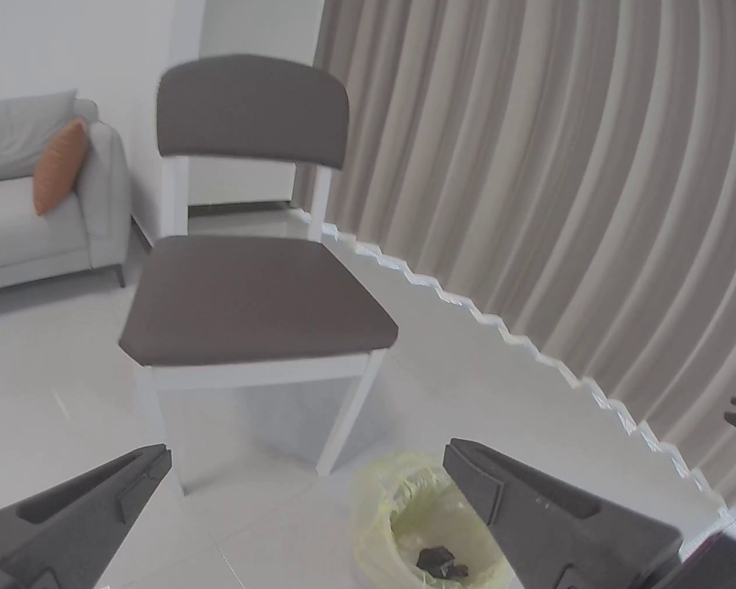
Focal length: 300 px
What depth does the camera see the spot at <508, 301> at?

Roughly 1619 millimetres.

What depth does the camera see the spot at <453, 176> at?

Roughly 1689 millimetres.

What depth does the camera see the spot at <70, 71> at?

Roughly 822 millimetres.

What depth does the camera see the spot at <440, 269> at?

Roughly 1876 millimetres.

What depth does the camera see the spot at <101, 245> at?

Roughly 812 millimetres.

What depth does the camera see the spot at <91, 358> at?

Roughly 718 millimetres.

